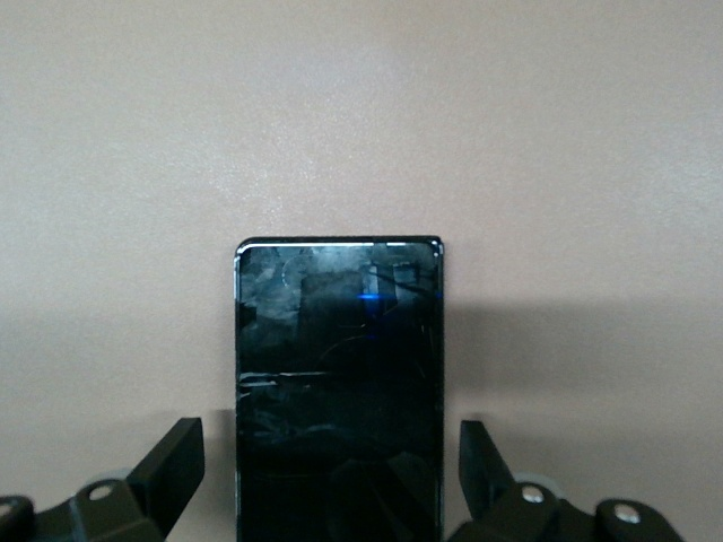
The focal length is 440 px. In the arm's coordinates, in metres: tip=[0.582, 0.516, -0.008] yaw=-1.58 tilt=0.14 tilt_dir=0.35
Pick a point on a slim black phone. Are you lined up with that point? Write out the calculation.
Slim black phone: pixel (340, 369)
Where the gripper would land: (335, 431)
Gap right in the image ~ 0.004 m
Gap up in the image ~ 0.027 m
Image right, in the arm's axes = (cos(yaw), sin(yaw)) = (cos(-1.58), sin(-1.58)) = (-0.009, -1.000)
Image up, in the arm's axes = (-sin(yaw), cos(yaw)) = (1.000, -0.009)
Move = gap right * image right + gap up * image up = 0.004 * (-0.009, -1.000) + 0.027 * (1.000, -0.009) = (0.027, -0.004) m
New position = tip + move = (0.582, 0.516) + (0.027, -0.004) = (0.609, 0.512) m
Distance to move = sqrt(0.027**2 + (-0.004)**2) = 0.027 m
Lined up (within 0.02 m)? 0.027 >= 0.02, so no
